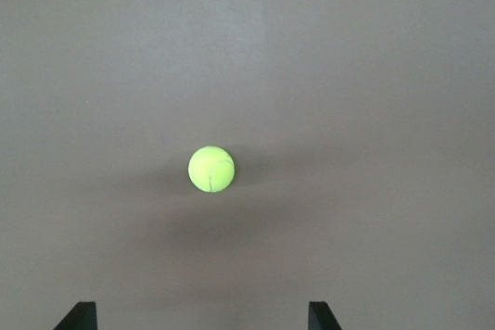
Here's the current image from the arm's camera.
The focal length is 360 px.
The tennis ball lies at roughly 50 centimeters from the camera.
